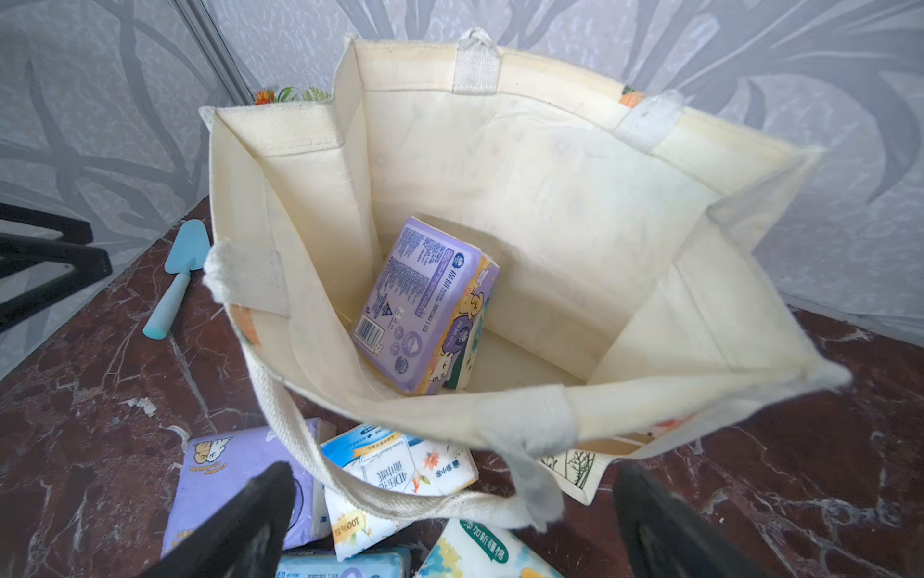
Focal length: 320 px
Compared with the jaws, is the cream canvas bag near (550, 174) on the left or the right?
right
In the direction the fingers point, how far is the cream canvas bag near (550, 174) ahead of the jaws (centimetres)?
25 cm
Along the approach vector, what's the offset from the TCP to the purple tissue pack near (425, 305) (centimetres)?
20 cm
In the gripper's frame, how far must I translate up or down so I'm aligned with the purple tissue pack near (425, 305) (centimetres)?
down 6 cm
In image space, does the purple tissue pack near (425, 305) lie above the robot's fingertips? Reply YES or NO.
YES
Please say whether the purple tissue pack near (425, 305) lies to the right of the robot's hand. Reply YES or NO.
NO
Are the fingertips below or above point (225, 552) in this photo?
above
